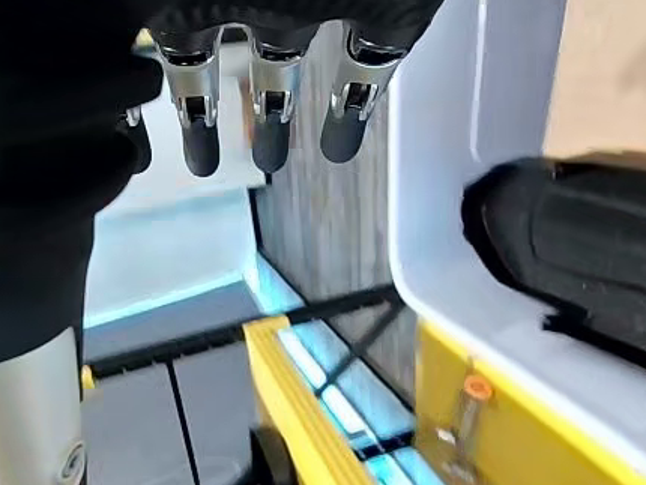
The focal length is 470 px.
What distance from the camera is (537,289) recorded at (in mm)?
468

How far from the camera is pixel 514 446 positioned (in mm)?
742

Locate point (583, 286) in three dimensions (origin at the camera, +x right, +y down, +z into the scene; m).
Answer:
(0.211, 0.036, 0.431)

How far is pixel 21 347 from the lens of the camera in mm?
60

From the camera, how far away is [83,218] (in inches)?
2.27

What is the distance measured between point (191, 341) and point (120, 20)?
2.600 feet

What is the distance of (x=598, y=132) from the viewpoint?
413 mm

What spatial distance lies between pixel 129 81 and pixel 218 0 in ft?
0.09

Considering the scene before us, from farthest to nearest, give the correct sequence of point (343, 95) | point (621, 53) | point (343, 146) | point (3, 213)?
point (621, 53) → point (343, 146) → point (343, 95) → point (3, 213)

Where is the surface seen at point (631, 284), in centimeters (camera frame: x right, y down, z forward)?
(22.8, 3.2, 39.6)

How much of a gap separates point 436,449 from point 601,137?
2.311 ft

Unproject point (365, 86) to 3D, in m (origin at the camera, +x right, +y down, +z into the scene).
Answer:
(0.012, -0.046, 0.143)

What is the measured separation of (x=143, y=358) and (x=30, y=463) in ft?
2.45

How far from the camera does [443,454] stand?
3.000ft

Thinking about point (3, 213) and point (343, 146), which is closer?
point (3, 213)

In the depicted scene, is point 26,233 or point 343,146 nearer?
point 26,233

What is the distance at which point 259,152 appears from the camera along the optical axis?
18.7cm

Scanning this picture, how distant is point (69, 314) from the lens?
0.211ft

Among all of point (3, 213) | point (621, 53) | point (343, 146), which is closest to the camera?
point (3, 213)

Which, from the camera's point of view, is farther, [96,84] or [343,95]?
[343,95]

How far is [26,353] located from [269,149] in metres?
0.13

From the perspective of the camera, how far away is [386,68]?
0.439 feet

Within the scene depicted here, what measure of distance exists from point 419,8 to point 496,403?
2.523 feet
